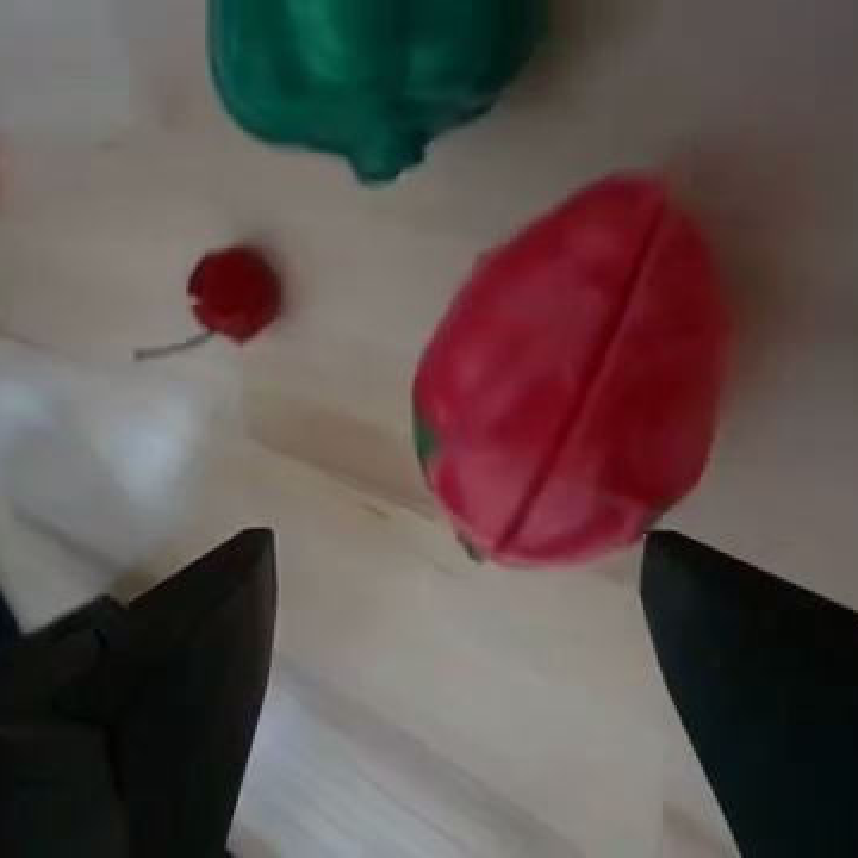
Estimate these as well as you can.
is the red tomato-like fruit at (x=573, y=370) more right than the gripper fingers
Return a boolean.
True
